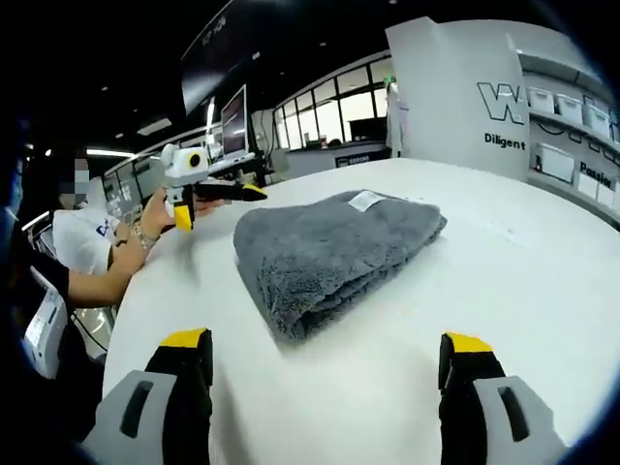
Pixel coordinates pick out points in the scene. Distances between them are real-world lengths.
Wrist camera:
Report the point-to-point distance between the spot at column 398, row 297 and the spot at column 332, row 304.
Answer:
Around 6.5cm
Which one is more in the foreground, the spot at column 397, row 374 or the spot at column 332, row 304?
Answer:
The spot at column 397, row 374
How far into the scene is the spot at column 398, row 297, counting from the camera?
Answer:
Around 17.7cm
Estimate the camera's range to the spot at column 357, row 118.
Answer:
Around 348.7cm
What depth would a depth sensor at the camera report for the spot at column 401, row 290?
Answer:
Around 18.5cm
please estimate depth for the spot at column 397, row 80
Answer:
Around 191.0cm
Does the spot at column 291, row 275 sit beyond the 30cm mark from the camera?
Answer:
No
